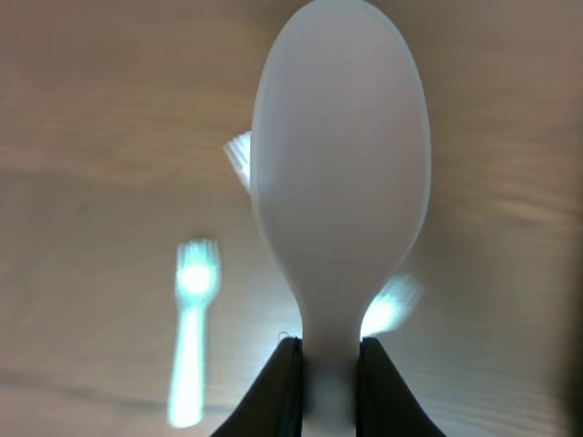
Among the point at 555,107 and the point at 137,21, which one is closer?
the point at 555,107

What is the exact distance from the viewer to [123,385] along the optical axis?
0.355 meters

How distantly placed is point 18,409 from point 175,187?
0.242 m

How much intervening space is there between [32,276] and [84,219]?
69mm

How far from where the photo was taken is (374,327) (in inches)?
13.01

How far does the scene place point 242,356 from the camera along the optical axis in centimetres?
34.3

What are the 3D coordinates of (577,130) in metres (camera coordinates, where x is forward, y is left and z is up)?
(0.308, -0.239, 0.074)

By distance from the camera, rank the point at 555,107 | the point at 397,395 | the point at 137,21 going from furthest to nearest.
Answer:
the point at 137,21 → the point at 555,107 → the point at 397,395

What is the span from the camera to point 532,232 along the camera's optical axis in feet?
1.032

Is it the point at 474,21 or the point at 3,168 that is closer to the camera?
the point at 474,21

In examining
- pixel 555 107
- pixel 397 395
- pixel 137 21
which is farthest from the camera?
pixel 137 21

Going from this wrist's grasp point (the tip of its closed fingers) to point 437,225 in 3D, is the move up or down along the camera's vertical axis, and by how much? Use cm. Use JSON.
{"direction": "up", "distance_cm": 2.8}

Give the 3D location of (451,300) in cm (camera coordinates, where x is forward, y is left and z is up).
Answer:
(32.4, -13.6, -6.9)

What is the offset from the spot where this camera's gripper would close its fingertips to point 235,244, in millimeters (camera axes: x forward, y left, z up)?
(245, 54, 12)

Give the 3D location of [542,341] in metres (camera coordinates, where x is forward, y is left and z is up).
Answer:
(0.317, -0.214, -0.105)

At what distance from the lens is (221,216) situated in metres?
0.340

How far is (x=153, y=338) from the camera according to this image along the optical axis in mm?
350

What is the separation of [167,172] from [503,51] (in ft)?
0.982

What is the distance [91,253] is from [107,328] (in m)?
0.067

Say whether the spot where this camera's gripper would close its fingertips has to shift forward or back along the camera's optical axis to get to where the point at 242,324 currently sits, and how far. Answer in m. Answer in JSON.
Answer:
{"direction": "forward", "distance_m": 0.247}

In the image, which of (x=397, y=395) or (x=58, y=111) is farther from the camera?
(x=58, y=111)

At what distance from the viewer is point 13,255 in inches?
14.16

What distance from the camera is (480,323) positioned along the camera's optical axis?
0.322m

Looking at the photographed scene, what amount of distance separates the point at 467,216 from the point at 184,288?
0.247 metres

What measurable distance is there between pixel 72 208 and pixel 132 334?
0.395 ft

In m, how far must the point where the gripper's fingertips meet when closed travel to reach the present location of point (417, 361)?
0.269

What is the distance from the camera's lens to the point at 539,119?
311mm
